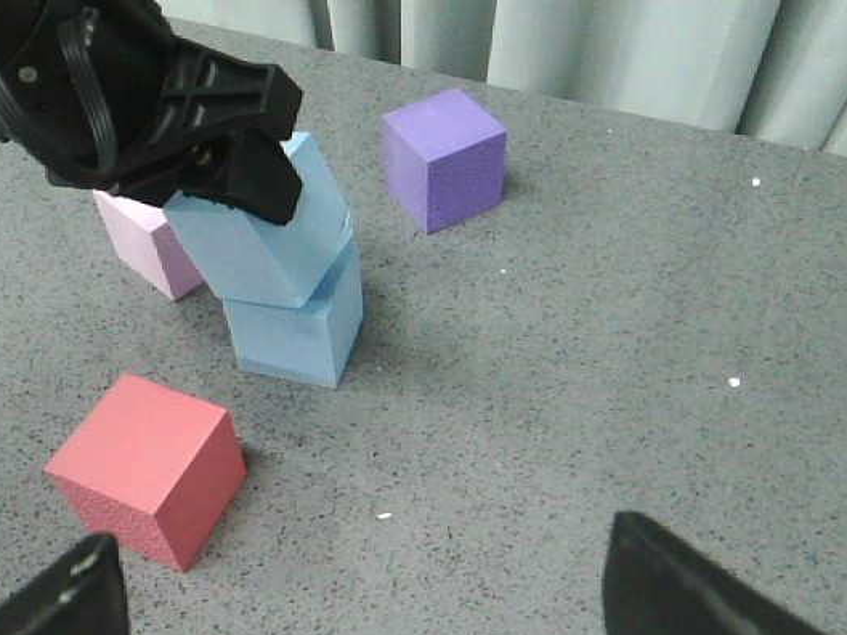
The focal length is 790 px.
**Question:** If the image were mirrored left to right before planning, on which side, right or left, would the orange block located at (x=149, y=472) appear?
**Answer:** Right

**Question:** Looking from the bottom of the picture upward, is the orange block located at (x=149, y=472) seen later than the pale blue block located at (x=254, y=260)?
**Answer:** No

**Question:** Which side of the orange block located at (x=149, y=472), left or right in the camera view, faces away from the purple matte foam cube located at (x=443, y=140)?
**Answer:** Left

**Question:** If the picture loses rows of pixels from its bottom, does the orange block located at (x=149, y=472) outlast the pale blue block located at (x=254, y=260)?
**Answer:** No

